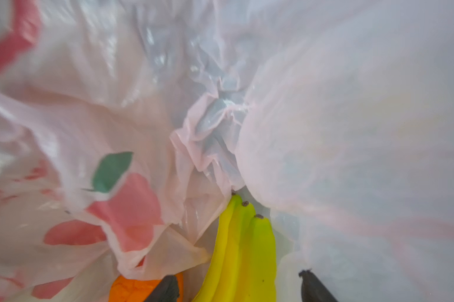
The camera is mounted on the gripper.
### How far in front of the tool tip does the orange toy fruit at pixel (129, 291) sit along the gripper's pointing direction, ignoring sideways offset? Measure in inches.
2.4

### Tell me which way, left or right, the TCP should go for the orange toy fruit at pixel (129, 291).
left

